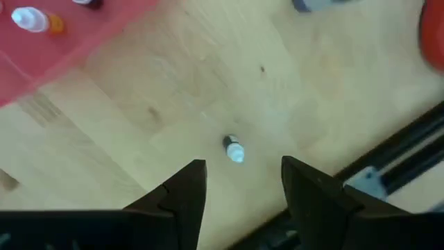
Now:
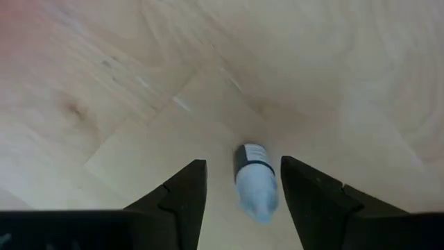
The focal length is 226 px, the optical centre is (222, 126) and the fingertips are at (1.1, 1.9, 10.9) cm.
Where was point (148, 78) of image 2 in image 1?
[192, 101]
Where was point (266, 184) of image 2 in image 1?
[240, 151]
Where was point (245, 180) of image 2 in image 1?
[230, 150]
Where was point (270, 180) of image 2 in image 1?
[241, 149]
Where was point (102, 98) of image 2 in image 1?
[168, 108]
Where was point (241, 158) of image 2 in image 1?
[228, 141]
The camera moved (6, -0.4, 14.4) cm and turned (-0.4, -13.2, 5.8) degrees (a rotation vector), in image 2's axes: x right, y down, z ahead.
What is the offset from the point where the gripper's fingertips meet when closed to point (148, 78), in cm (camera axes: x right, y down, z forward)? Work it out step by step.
Match in image 1: (192, 101)
Lens distortion: small
With the camera's turn undone = (192, 101) rotated by (0.4, 13.2, -5.8) degrees = (242, 100)
Parallax in x = 242 - 148 = 94 px
Pixels from centre = 242 - 222 = 20 px
Depth = (focal length * move right - pixels from centre * move ahead) / parallax = (226 * 6 - 20 * 14.4) / 94 = (1356 - 288) / 94 = 1068 / 94 = 11.4 cm
Right of the camera = (x - centre x) * depth / focal length = (148 - 222) * 11.4 / 226 = -3.7 cm
Down from the camera = (y - centre y) * depth / focal length = (78 - 126) * 11.4 / 226 = -2.4 cm
From the fingertips = (right, down, depth) - fingertips = (-3.7, -2.4, 11.4) - (1.1, 1.9, 10.9) = (-4.8, -4.3, 0.5) cm
Between the fingers? no
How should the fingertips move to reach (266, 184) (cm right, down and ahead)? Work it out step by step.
Match in image 1: (240, 151)
Lens distortion: small
With the camera's turn undone = (240, 151) rotated by (0.4, 13.2, -5.8) degrees = (297, 146)
Parallax in y = 146 - 184 = -38 px
Pixels from centre = 146 - 126 = 20 px
Depth = (focal length * move down - pixels from centre * move ahead) / parallax = (226 * (-0.4) - 20 * 14.4) / (-38) = (-90.4 - 288) / (-38) = -378.4 / (-38) = 10.0 cm
Right of the camera = (x - centre x) * depth / focal length = (266 - 222) * 10.0 / 226 = 1.9 cm
Down from the camera = (y - centre y) * depth / focal length = (184 - 126) * 10.0 / 226 = 2.6 cm
From the fingertips = (right, down, depth) - fingertips = (1.9, 2.6, 10.0) - (1.1, 1.9, 10.9) = (0.8, 0.7, -0.9) cm
Between the fingers? yes
